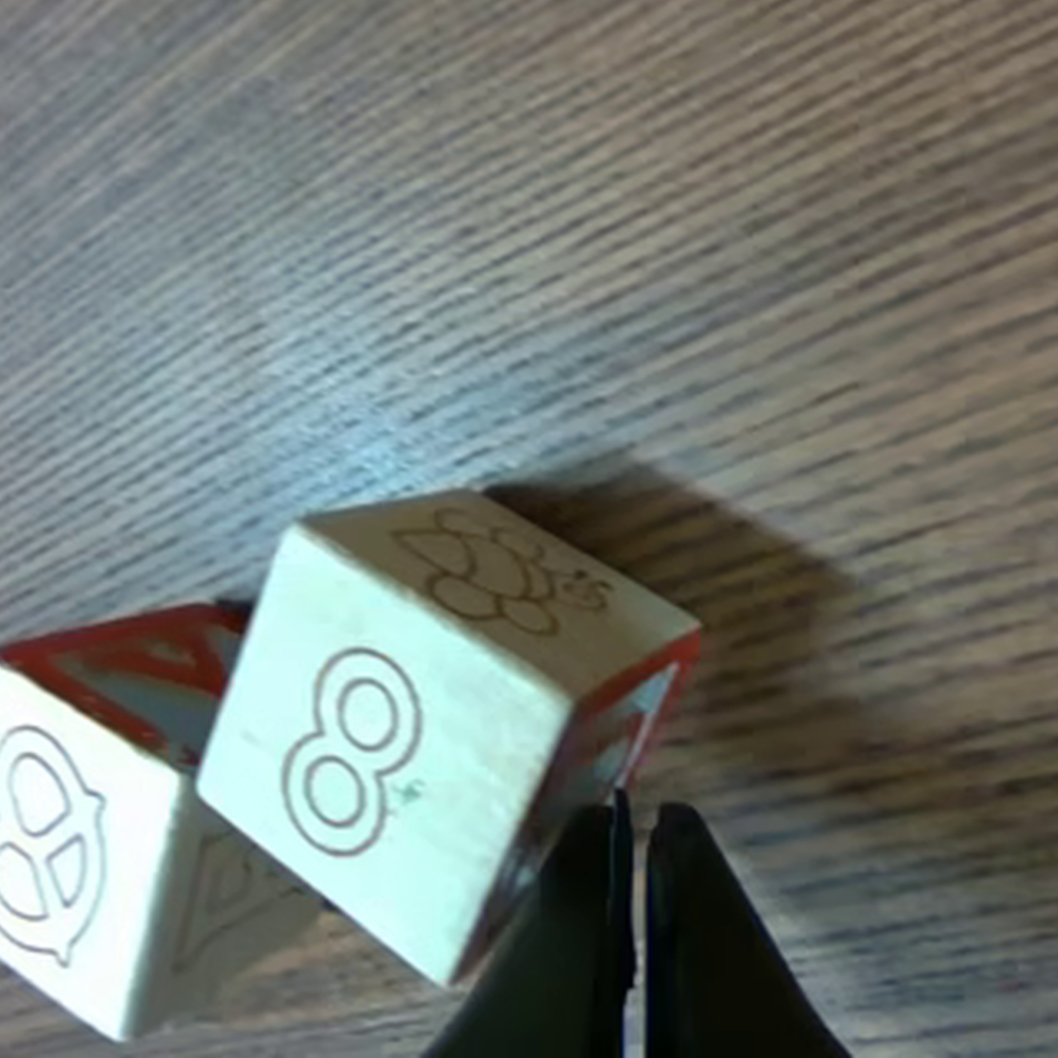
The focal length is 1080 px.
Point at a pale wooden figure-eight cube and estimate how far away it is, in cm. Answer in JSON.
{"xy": [465, 664], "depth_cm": 8.4}
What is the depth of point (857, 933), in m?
0.104
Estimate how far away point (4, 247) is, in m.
0.148
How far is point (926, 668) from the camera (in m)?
0.100
